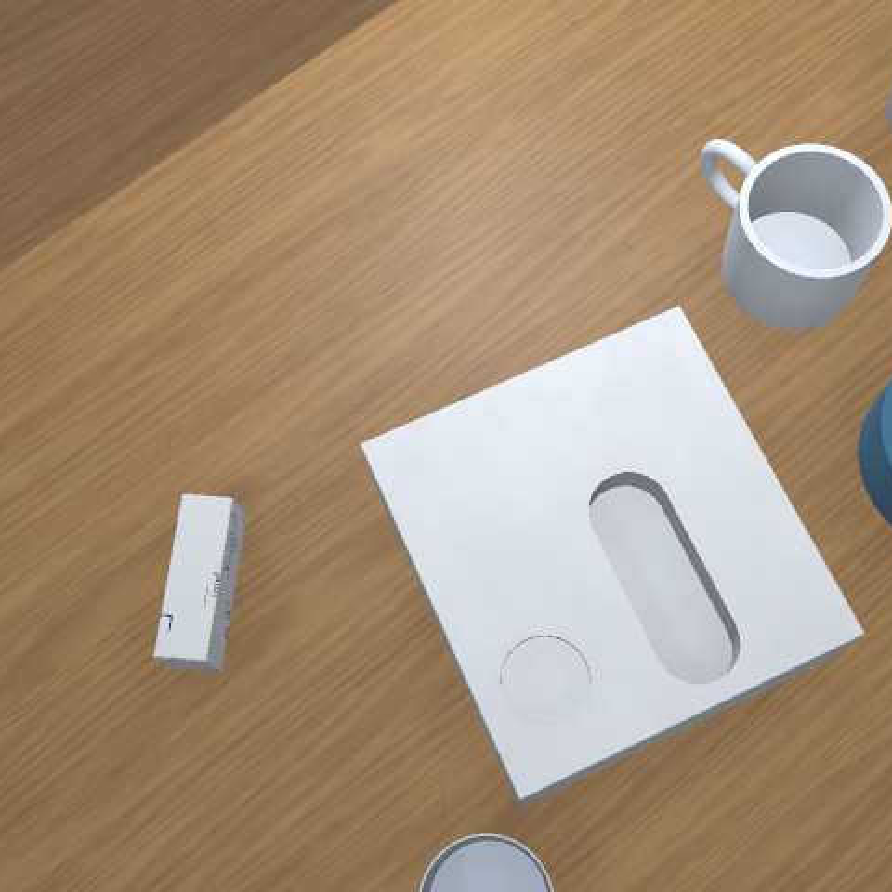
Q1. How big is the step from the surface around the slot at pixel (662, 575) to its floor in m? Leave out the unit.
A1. 0.023

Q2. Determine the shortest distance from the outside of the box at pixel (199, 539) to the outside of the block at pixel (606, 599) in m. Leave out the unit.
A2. 0.074

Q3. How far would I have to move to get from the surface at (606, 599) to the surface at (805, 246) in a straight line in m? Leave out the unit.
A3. 0.275

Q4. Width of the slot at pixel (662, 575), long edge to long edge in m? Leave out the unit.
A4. 0.041

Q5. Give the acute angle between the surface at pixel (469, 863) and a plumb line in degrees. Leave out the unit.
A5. 90

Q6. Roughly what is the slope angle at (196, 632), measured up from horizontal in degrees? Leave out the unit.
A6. 0

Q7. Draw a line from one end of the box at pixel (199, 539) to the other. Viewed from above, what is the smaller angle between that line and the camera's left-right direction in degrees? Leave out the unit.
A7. 84

